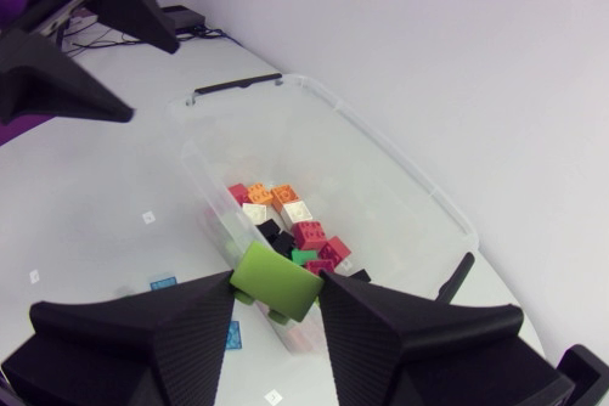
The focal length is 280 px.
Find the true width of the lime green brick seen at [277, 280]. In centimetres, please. 1.9
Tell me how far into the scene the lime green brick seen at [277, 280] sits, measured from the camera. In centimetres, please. 9.9
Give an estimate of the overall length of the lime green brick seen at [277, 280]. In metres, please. 0.032
